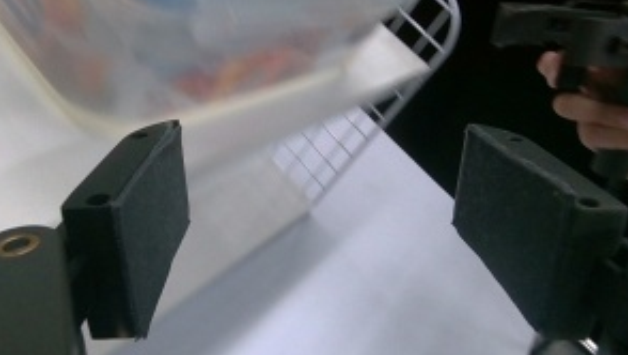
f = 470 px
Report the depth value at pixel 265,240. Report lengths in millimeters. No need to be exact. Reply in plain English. Relative to the camera, pixel 265,240 sits at a depth of 434mm.
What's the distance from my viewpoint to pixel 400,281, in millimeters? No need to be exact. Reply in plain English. Looking through the camera, pixel 400,281 is about 498mm away.
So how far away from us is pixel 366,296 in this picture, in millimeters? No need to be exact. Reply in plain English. In this image, the depth of pixel 366,296 is roughly 460mm.
